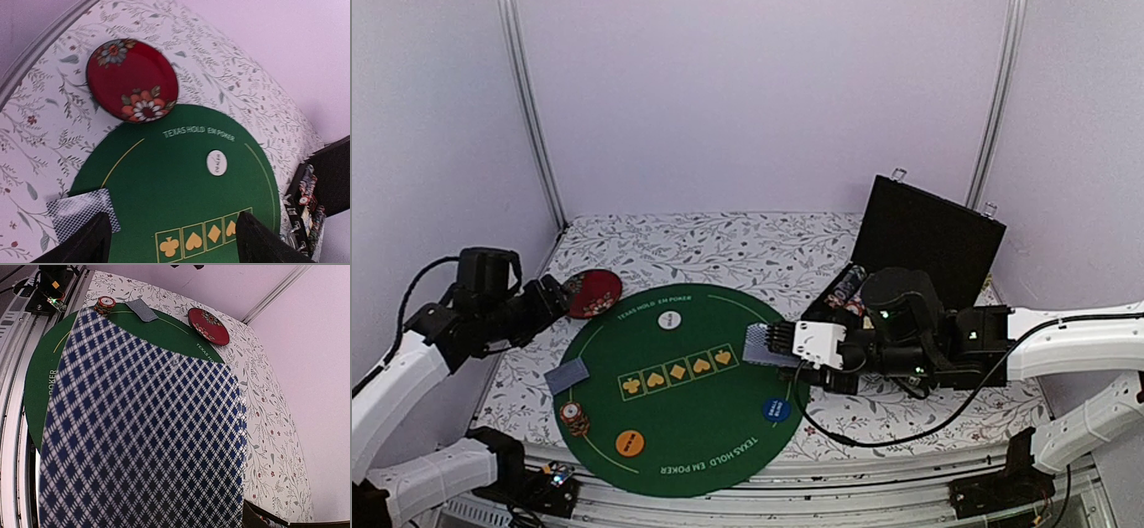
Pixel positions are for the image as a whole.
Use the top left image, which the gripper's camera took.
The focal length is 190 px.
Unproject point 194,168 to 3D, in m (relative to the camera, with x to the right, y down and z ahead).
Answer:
(0.035, 0.067, 0.306)

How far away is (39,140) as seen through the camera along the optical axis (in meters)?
0.20

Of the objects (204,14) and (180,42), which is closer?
(180,42)

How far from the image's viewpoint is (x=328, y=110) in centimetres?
60.8

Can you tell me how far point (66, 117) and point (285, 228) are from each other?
571 mm

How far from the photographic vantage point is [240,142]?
38.6 centimetres

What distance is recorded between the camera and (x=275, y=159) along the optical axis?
1.475 feet

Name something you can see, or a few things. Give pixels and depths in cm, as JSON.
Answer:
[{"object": "red disc", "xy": [133, 79], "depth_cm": 29.2}, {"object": "green mat", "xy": [179, 181], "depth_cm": 28.6}]

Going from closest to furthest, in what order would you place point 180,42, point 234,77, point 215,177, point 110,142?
point 110,142
point 215,177
point 180,42
point 234,77

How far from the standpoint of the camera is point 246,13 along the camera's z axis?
0.43 m

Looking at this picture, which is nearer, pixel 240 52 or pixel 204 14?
pixel 204 14

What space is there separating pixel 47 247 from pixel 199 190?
24.8cm

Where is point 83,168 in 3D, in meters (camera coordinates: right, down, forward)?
(-0.118, 0.052, 0.221)

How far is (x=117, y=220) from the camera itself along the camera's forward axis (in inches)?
8.59

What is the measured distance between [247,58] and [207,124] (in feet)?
1.07

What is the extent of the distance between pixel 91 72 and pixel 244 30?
45.2 cm

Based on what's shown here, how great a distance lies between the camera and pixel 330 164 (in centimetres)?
47.2

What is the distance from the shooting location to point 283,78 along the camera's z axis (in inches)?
22.66
